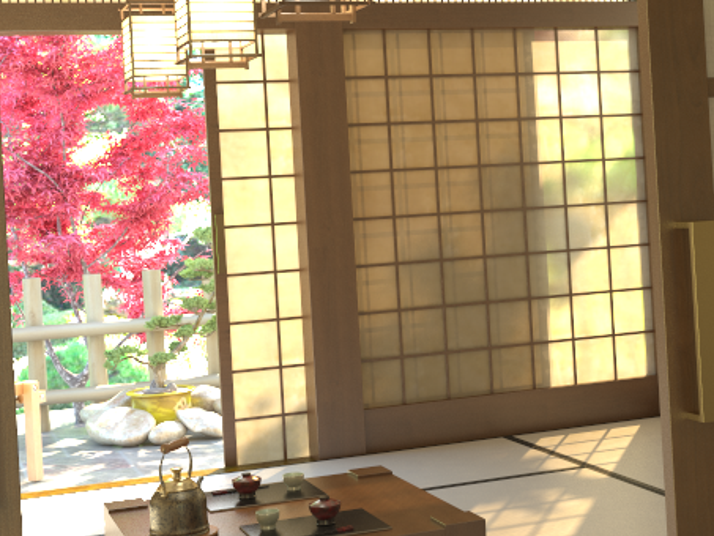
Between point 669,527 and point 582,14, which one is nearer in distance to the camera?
point 669,527

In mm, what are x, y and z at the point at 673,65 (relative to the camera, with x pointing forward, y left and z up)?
(2081, -481, 307)

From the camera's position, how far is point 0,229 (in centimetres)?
180

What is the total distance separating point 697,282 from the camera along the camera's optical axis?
2.05 m

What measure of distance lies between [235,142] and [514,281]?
1.71 metres

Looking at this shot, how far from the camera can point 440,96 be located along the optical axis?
754 cm

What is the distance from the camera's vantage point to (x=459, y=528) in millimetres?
4245

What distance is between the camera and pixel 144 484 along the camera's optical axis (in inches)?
275

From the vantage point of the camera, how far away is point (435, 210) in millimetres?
7551

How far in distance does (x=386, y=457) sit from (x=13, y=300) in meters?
4.56

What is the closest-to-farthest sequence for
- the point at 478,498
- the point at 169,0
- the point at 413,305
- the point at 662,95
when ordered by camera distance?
the point at 662,95
the point at 169,0
the point at 478,498
the point at 413,305

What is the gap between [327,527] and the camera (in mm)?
4335

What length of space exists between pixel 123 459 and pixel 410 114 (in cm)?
267

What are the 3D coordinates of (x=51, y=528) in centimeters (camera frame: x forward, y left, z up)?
(618, 129, -111)

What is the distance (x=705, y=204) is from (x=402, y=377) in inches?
215

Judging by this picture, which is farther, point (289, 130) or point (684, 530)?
point (289, 130)

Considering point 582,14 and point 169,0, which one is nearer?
point 169,0

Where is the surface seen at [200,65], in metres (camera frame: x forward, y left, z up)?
(4.52, 0.50, 0.65)

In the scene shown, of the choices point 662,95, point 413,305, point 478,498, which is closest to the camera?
point 662,95

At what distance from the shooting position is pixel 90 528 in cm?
613

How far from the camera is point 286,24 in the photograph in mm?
7180

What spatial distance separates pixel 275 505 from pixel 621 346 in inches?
144

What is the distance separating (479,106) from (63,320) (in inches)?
263
